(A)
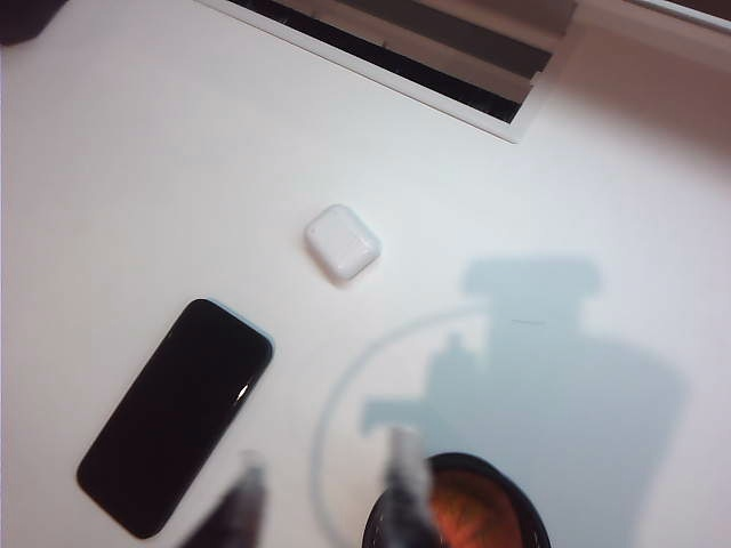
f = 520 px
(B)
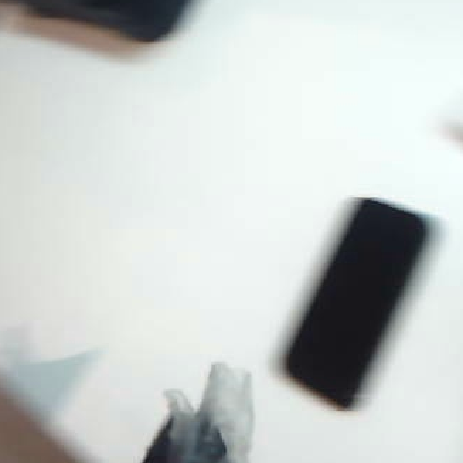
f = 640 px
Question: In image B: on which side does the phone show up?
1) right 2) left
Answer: 1

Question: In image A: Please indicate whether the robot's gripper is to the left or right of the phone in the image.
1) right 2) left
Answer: 1

